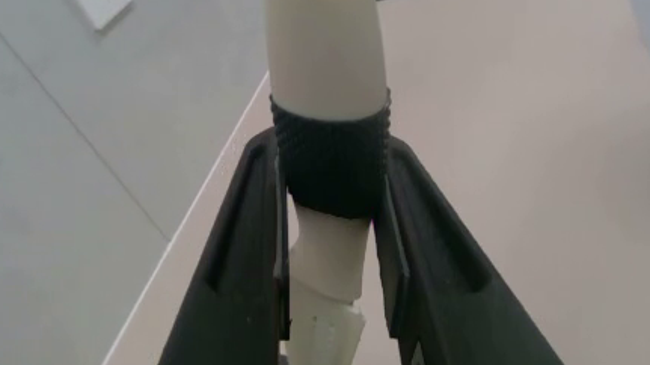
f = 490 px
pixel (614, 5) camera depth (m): 0.707
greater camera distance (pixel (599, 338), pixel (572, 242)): pixel (572, 242)
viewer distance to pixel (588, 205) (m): 0.476
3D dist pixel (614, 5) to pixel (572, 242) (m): 0.438
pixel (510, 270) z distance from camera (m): 0.450
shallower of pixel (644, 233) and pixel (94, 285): pixel (644, 233)
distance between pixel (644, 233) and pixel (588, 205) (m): 0.052
